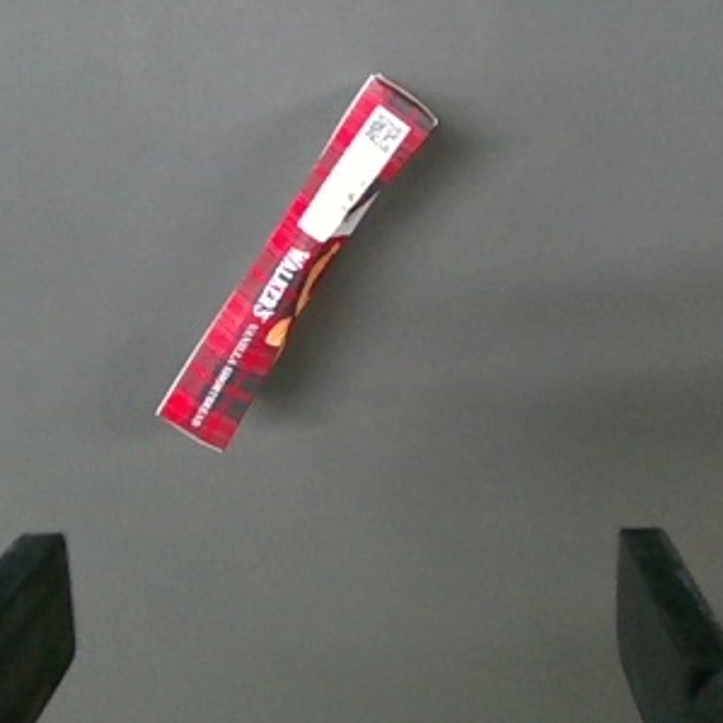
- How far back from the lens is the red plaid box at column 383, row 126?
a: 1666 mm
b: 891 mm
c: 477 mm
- c
